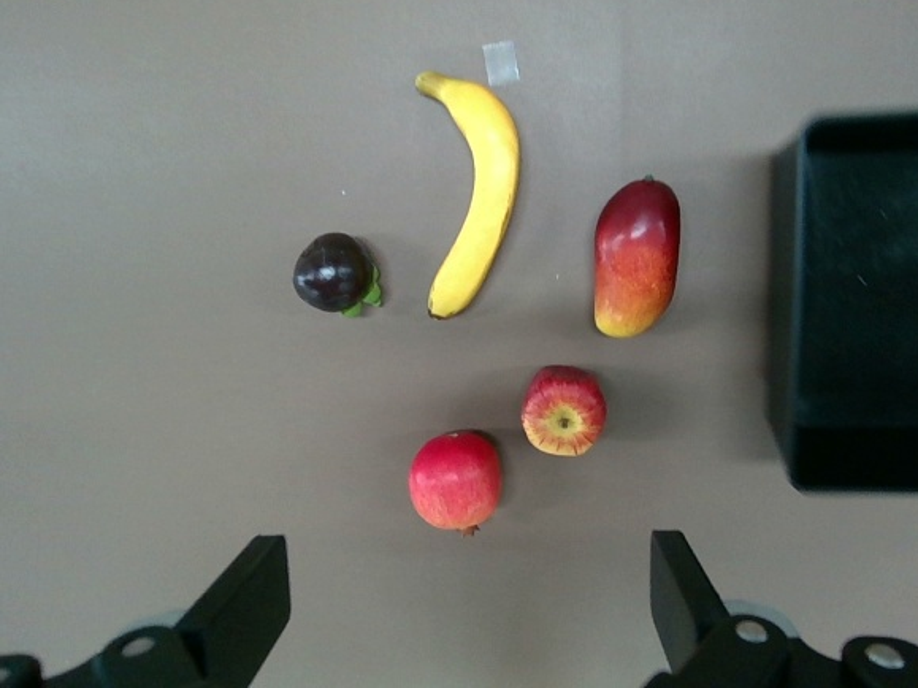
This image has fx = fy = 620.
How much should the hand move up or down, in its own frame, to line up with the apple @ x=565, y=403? down by 3.1 cm
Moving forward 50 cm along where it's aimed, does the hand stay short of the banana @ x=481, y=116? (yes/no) no
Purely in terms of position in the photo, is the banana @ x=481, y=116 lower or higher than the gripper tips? higher
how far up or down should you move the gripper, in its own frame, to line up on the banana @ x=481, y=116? up by 18.2 cm
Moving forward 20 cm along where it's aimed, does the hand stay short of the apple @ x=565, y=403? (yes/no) yes
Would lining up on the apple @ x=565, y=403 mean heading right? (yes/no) yes
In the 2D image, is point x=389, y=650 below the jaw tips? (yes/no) yes
